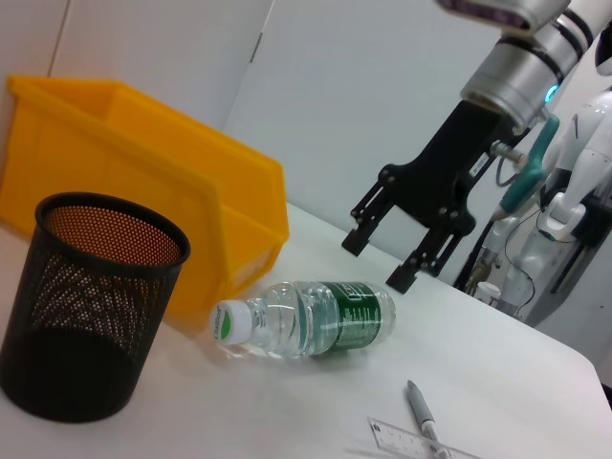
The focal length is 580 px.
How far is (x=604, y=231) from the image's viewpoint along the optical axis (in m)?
1.848

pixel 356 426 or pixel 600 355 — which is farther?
pixel 600 355

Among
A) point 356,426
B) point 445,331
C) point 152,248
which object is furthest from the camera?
point 445,331

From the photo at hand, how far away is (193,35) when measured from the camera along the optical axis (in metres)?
0.670

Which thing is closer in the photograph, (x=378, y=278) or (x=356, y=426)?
(x=356, y=426)

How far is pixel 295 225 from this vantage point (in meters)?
0.770

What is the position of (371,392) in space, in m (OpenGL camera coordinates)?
(0.058, -0.130, -0.472)

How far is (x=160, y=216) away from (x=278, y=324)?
0.436 feet

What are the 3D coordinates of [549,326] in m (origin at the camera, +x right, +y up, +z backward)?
(0.842, -0.319, -1.984)

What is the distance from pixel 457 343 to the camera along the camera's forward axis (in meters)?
0.630

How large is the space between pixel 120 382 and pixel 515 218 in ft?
6.420

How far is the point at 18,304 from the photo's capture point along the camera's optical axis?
30.9 centimetres

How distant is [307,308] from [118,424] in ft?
0.548

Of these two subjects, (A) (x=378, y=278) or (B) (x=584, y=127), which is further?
(B) (x=584, y=127)

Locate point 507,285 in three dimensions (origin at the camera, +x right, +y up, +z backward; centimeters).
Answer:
(64.9, -16.7, -183.2)

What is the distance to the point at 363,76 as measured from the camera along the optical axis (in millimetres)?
798

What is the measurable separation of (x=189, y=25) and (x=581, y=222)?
5.238ft

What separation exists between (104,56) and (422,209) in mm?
321

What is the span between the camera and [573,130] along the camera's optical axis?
1925 mm

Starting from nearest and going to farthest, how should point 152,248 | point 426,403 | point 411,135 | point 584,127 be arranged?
point 152,248, point 426,403, point 411,135, point 584,127

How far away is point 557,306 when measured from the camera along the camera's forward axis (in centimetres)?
195.8

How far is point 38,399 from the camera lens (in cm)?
31.3

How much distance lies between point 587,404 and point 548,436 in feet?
0.431
